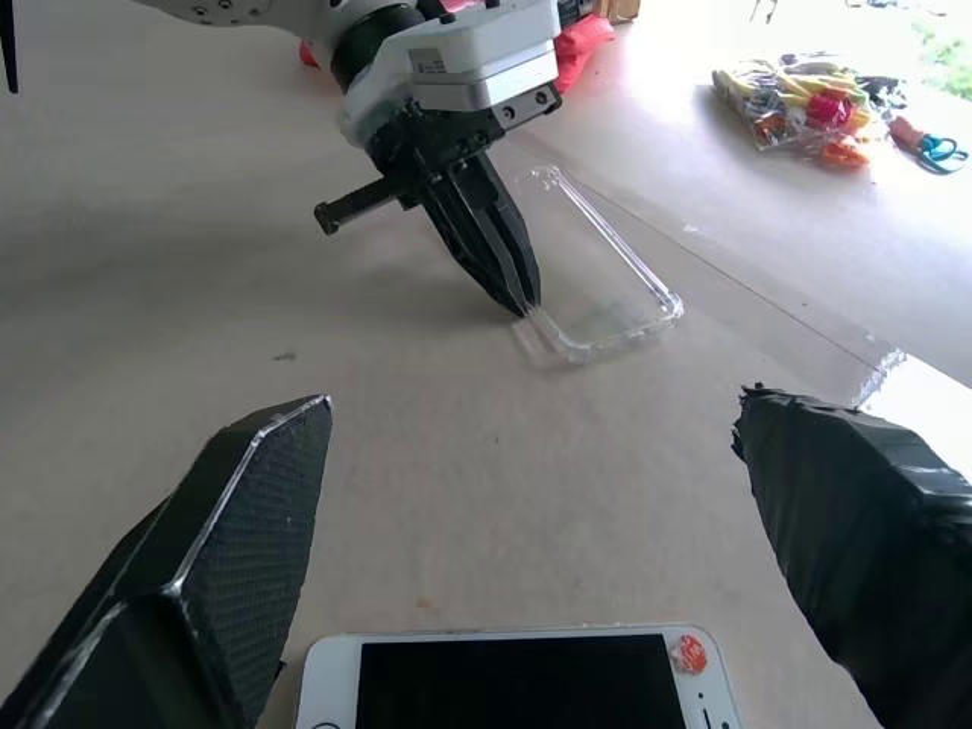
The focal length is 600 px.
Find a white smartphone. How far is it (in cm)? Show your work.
Location: (643, 676)
Endpoints: (302, 676), (726, 676)
Size in pixels = 726 − 302 = 424 px
Real size ≈ 12.0 cm
Distance from the camera = focal length × real size ÷ size in pixels = 600 × 12.0 ÷ 424 = 17.0 cm
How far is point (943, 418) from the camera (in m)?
0.245
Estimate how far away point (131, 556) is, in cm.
6.0
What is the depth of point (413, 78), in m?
0.213
